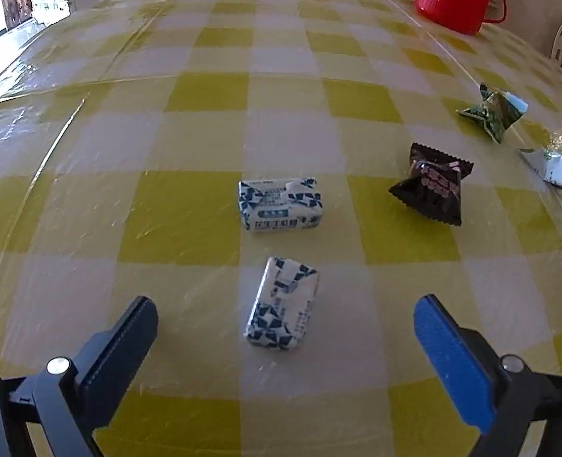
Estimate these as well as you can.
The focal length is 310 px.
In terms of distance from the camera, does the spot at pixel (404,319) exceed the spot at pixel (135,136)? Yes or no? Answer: no
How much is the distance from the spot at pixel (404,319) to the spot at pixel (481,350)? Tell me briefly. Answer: Roughly 5.3 cm in a straight line.
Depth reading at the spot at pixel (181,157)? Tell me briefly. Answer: It's roughly 16.5 cm from the lens.
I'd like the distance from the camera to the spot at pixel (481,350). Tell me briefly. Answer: The camera is 7.2 cm from the spot at pixel (481,350).
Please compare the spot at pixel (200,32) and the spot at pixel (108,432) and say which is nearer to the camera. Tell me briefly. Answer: The spot at pixel (108,432) is closer to the camera.
